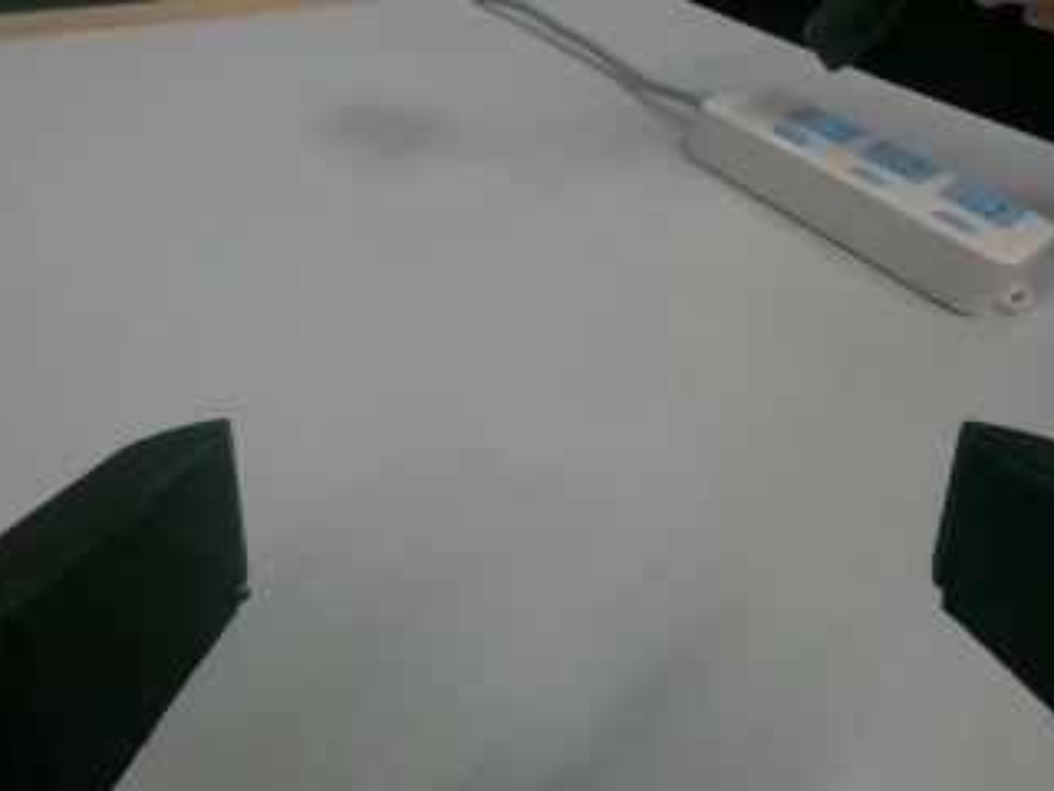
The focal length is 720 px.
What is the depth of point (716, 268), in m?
0.300
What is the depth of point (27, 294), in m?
0.225
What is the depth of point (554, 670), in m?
0.164
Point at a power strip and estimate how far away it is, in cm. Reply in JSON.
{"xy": [946, 235], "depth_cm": 29.7}
